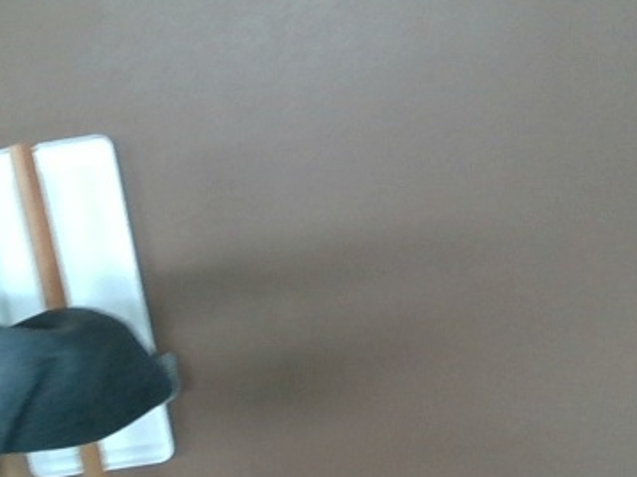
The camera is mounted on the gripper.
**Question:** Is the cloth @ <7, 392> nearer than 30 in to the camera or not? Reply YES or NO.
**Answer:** YES

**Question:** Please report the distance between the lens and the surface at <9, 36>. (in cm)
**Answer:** Approx. 44.2 cm

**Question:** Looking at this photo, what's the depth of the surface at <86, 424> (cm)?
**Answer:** Approx. 36.5 cm

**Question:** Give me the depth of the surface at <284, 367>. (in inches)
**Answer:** Approx. 19.6 in

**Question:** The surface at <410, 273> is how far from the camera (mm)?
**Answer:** Approx. 495 mm

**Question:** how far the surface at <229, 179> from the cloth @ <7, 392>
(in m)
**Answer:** Approx. 0.213 m

